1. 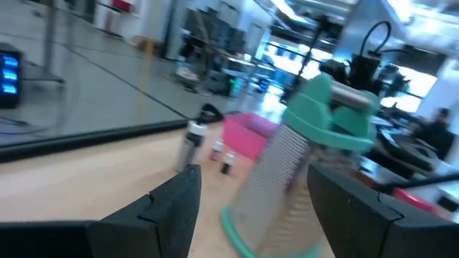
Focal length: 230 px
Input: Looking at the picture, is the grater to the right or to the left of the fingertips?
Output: right
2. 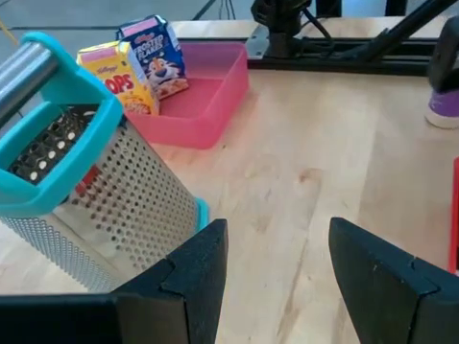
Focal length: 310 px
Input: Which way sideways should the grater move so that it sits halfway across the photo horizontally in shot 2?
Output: right
